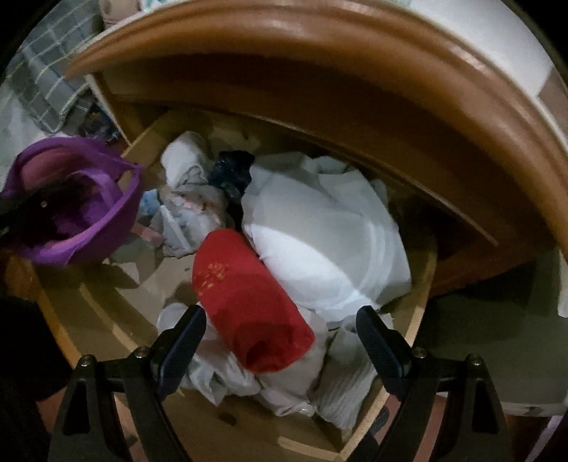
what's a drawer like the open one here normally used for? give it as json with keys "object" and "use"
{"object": "drawer", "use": "storing things"}

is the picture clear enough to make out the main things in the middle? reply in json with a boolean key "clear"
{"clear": true}

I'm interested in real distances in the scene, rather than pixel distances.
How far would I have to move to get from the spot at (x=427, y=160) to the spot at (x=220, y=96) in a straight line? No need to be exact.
about 12 cm

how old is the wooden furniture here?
can't tell from a photo

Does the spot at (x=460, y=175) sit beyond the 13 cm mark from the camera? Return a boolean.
false

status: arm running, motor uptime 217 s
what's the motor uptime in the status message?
the motor uptime is 217 s.

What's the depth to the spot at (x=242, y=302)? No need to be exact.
about 14 cm

